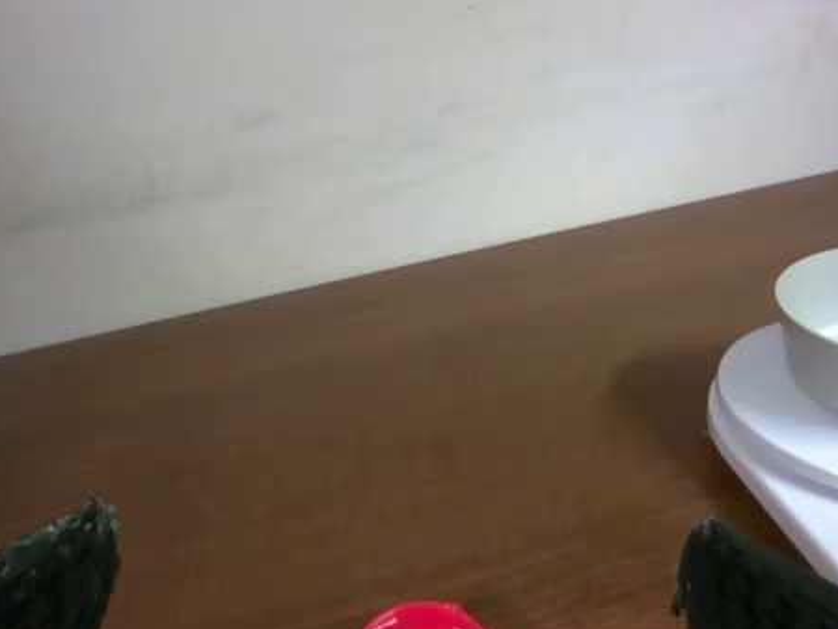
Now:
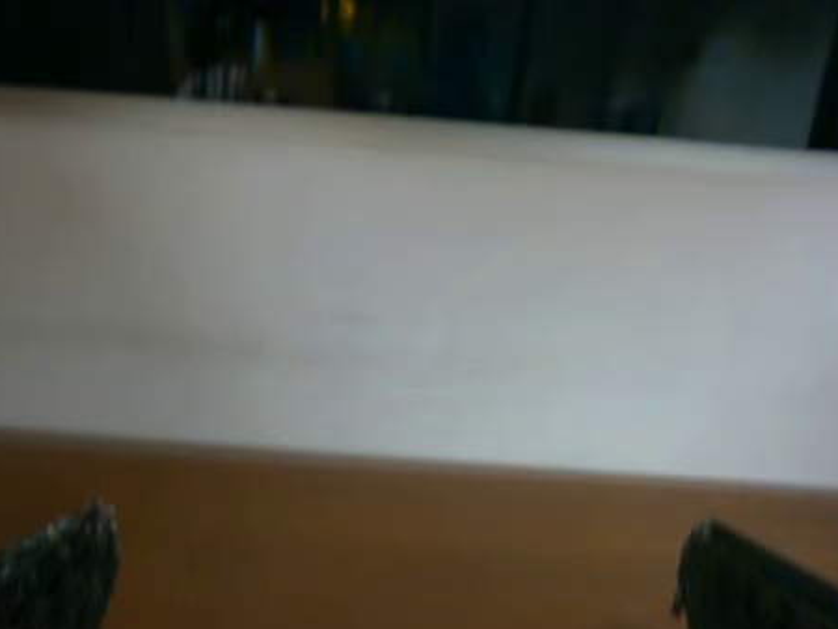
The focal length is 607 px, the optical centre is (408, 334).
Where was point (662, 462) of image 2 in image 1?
[650, 190]
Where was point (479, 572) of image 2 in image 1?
[471, 345]
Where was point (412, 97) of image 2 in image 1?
out of view
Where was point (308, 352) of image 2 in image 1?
[210, 176]
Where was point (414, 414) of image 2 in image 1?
[357, 215]
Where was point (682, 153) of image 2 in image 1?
out of view
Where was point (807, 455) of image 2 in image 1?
[810, 133]
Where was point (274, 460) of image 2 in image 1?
[217, 315]
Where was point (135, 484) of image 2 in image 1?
[60, 380]
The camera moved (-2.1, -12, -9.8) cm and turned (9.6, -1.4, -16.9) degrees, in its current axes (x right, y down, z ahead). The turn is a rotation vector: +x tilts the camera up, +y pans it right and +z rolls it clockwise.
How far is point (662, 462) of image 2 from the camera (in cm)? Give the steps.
In image 1: (650, 190)
Lens distortion: small
Corrected for the turn = (650, 190) rotated by (-9.6, 1.4, 16.9) degrees = (680, 369)
Shift in y = 369 - 462 = -93 px
Pixels from centre = 369 - 334 = 35 px
Depth = (focal length * move down - pixels from centre * move ahead) / shift = (607 * (-12) - 35 * (-9.8)) / (-93) = (-7284 - (-343)) / (-93) = -6941 / (-93) = 74.6 cm
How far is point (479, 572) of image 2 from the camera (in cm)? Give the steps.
In image 1: (471, 345)
Lens distortion: small
Corrected for the turn = (471, 345) rotated by (-9.6, 1.4, 16.9) degrees = (466, 467)
Shift in y = 467 - 572 = -105 px
Pixels from centre = 467 - 334 = 133 px
Depth = (focal length * move down - pixels from centre * move ahead) / shift = (607 * (-12) - 133 * (-9.8)) / (-105) = (-7284 - (-1303.4)) / (-105) = -5980.6 / (-105) = 57.0 cm
